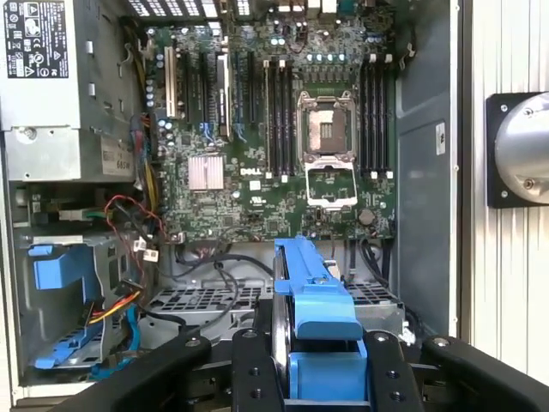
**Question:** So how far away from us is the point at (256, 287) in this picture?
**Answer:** Roughly 0.464 meters from the viewpoint.

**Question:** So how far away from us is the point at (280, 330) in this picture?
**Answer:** Roughly 0.111 meters from the viewpoint.

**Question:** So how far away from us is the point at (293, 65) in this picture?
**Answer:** Roughly 0.438 meters from the viewpoint.

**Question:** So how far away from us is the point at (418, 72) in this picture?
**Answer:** Roughly 0.388 meters from the viewpoint.

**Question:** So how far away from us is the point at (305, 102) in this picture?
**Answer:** Roughly 0.441 meters from the viewpoint.

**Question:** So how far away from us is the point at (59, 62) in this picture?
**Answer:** Roughly 0.289 meters from the viewpoint.

